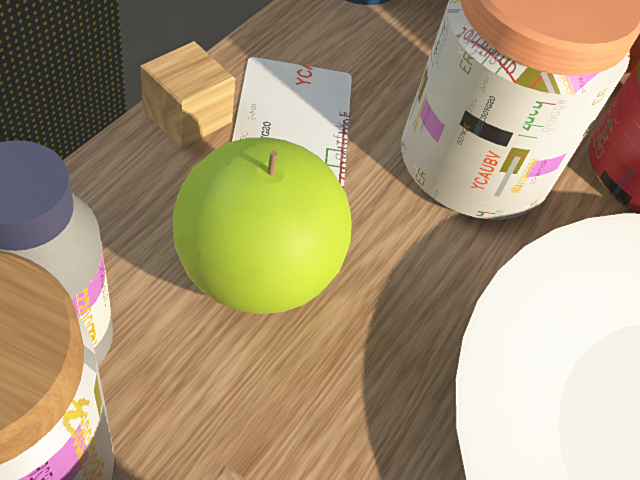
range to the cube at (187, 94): 0.327 meters.
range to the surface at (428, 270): 0.329 meters.
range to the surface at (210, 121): 0.347 meters.
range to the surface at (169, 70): 0.334 meters.
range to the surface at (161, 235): 0.318 meters.
